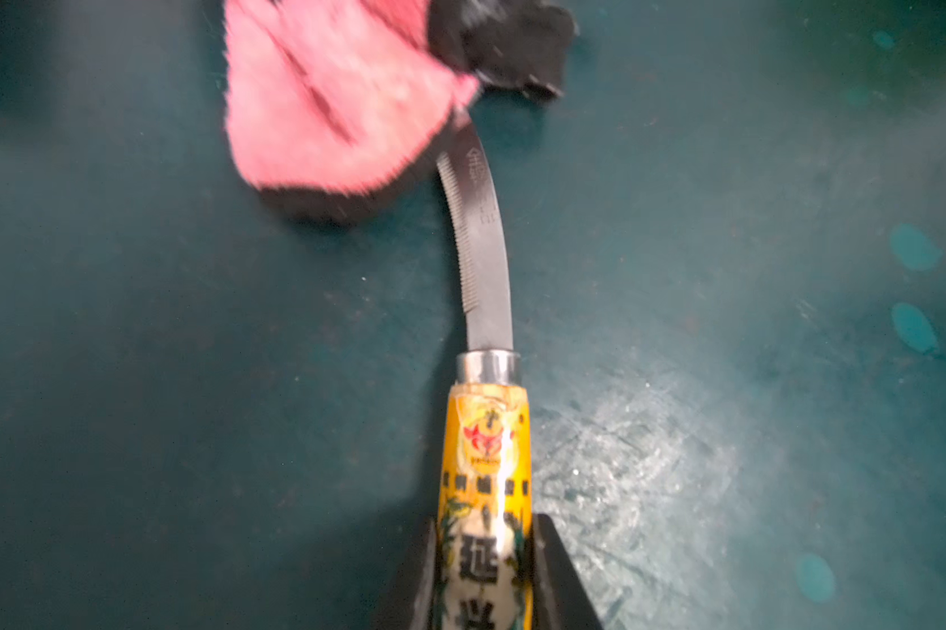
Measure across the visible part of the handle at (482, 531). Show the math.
True size ≈ 1.8 cm
Edge pixels: (438, 530), (529, 533)
Apparent size = sqrt((529 - 438)^2 + (533 - 530)^2) = 91 px
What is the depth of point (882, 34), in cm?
15.2
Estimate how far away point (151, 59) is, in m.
0.114
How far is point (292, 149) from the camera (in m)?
0.104
